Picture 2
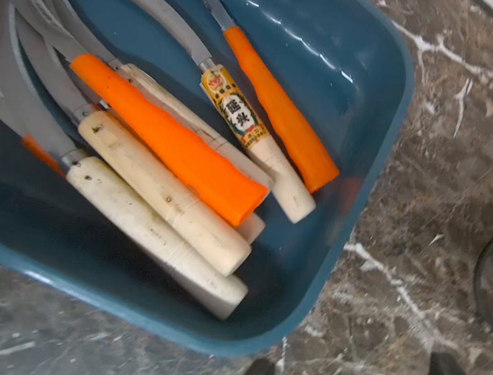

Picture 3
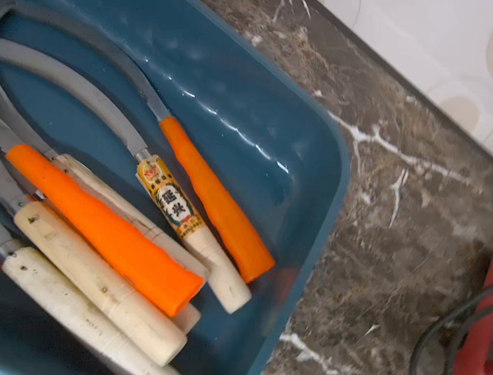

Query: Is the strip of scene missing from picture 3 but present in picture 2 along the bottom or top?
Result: Bottom.
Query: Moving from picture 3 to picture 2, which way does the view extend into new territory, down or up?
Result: Down.
